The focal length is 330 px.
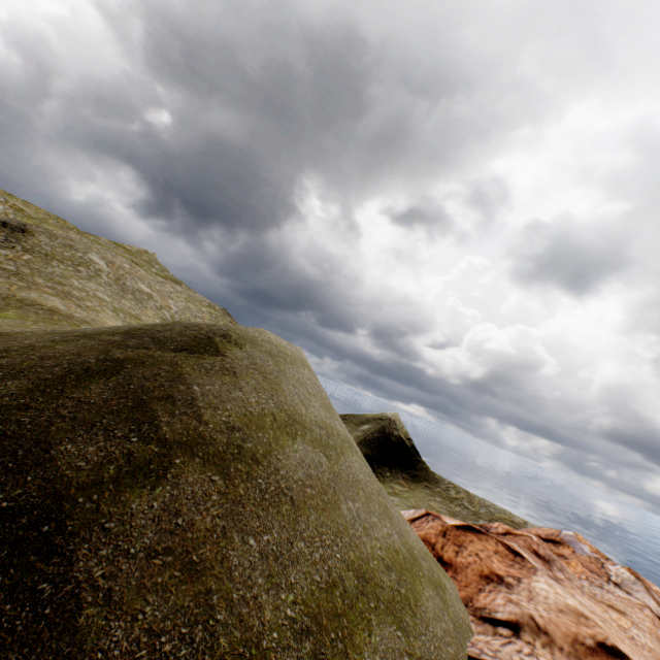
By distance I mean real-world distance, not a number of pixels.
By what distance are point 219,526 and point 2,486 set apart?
3072 mm

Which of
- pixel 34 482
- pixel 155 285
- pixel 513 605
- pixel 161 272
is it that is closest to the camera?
pixel 34 482

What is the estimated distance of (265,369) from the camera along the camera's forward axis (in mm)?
9305

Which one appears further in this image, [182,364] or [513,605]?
[513,605]

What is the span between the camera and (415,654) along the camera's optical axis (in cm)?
618

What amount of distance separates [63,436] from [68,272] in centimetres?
2661

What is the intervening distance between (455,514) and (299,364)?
1864 centimetres

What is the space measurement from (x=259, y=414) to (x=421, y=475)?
2331 centimetres

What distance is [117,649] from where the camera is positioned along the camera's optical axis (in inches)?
145

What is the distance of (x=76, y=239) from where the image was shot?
3294cm

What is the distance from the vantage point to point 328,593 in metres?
5.59

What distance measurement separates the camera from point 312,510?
6586mm

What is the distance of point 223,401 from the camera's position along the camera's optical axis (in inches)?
290

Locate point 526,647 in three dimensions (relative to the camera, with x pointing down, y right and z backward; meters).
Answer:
(7.98, 4.94, -8.30)

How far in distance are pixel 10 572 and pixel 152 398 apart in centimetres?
315

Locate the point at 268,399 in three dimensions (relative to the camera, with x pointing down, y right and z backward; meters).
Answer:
(1.75, -1.54, -8.30)

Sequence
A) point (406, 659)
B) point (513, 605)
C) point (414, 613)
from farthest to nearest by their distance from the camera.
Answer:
point (513, 605), point (414, 613), point (406, 659)

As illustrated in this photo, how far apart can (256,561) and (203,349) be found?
5433 millimetres

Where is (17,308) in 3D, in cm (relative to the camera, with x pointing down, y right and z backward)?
(-102, -1516, -1598)

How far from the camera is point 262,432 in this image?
7.23m

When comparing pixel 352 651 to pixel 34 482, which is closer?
pixel 34 482

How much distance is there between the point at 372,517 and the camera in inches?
321

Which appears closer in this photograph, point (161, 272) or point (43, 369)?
point (43, 369)
